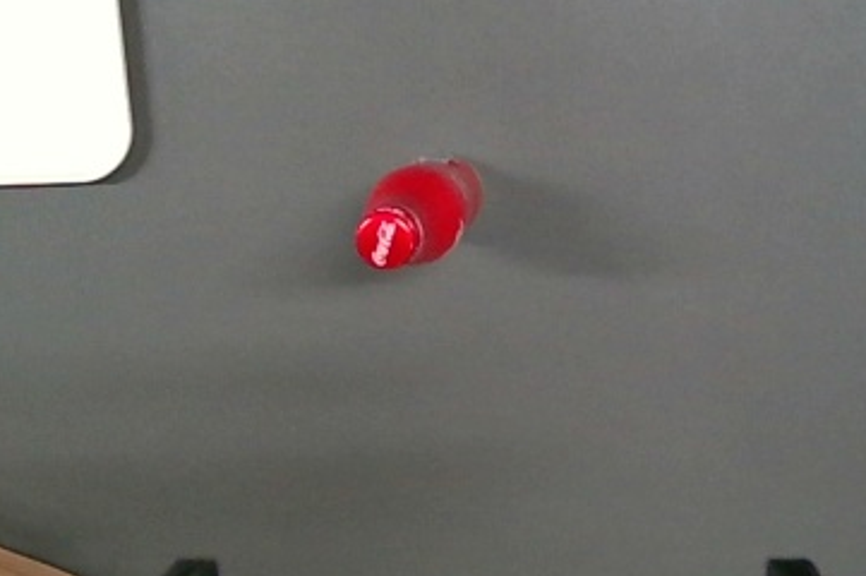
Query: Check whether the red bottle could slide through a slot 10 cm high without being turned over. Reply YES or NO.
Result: NO
